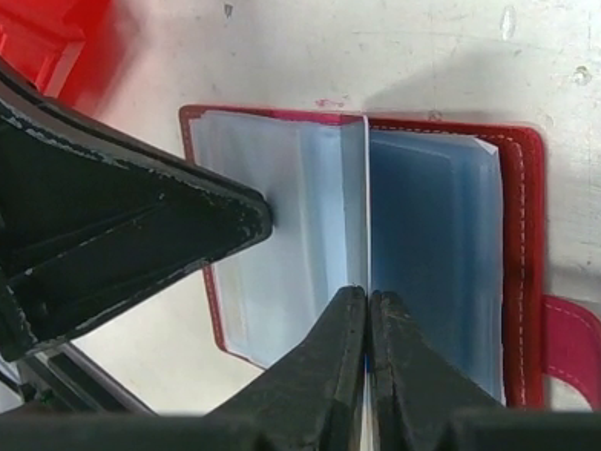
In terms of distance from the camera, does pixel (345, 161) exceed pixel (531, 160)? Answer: yes
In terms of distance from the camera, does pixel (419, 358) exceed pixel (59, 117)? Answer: no
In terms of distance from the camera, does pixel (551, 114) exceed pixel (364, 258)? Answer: no
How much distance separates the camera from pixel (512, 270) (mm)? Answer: approx. 158 millimetres
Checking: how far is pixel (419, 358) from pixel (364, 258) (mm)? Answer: approx. 99 millimetres
